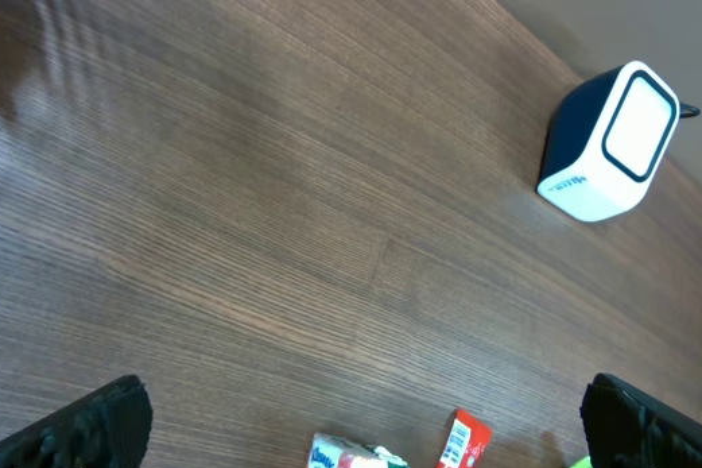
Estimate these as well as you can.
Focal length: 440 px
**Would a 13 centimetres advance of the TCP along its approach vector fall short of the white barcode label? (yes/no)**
yes

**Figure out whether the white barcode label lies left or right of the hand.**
right

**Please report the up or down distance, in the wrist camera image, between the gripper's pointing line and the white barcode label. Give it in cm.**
20.7 down

